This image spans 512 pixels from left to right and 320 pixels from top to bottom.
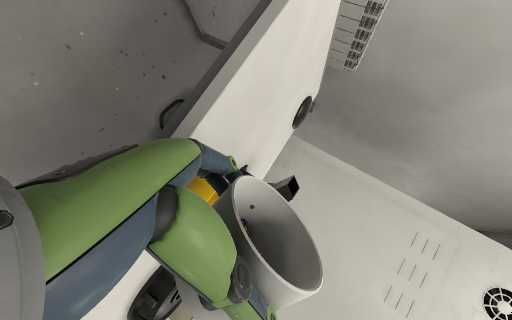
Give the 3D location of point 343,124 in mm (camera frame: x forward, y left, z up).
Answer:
(2333, -1043, 423)

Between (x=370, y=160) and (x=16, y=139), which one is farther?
(x=370, y=160)

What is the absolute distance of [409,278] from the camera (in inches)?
30.29

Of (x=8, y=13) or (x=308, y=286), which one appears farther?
(x=8, y=13)

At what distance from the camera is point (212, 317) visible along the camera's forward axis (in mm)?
132

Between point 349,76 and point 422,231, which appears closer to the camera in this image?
point 422,231

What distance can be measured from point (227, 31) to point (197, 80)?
37.7 cm

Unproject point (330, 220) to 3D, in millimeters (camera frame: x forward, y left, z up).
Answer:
(870, -331, -269)

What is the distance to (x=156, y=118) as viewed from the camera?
115.2 centimetres

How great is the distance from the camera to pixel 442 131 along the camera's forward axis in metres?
1.599

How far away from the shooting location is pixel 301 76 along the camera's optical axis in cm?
57.6

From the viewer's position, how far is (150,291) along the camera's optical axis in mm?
392

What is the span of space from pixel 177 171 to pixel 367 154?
2969mm

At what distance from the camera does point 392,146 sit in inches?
85.03

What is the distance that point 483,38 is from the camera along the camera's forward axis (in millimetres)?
969

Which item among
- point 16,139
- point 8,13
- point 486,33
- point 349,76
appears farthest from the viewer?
point 349,76

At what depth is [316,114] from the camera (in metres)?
2.484

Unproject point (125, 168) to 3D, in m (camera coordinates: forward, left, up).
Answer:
(0.067, 0.045, -0.003)

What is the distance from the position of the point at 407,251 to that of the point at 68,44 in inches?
58.48

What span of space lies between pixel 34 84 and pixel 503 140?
2.577 metres

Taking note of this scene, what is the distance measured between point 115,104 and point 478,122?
88.37 inches

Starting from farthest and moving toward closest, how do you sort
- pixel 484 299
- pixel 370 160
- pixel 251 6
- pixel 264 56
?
pixel 370 160 → pixel 251 6 → pixel 484 299 → pixel 264 56

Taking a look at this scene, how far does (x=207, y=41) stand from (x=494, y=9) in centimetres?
134.7
